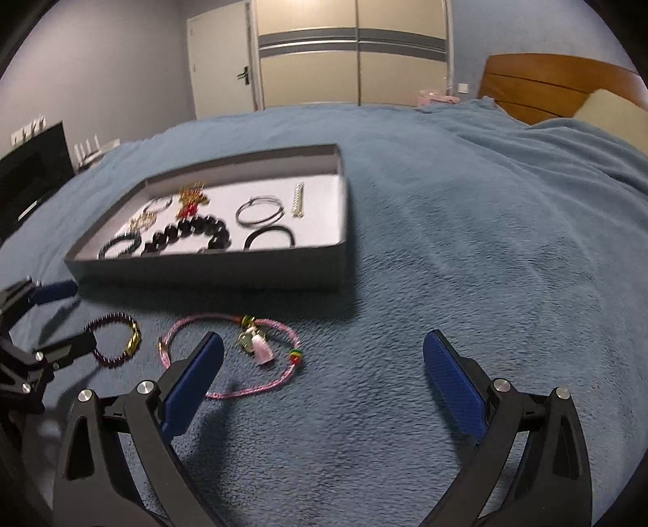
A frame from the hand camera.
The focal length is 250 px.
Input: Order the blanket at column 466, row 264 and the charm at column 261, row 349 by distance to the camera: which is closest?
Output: The charm.
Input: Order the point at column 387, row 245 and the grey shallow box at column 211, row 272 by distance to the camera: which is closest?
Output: The grey shallow box at column 211, row 272.
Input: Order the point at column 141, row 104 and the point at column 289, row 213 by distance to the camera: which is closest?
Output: The point at column 289, row 213.
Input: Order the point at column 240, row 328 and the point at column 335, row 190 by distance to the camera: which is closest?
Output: The point at column 240, row 328.
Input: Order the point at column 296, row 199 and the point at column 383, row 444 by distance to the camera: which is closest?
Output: The point at column 383, row 444.
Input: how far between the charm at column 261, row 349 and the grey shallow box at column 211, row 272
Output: Around 63 millimetres.
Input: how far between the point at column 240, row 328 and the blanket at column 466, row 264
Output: Around 165 millimetres.
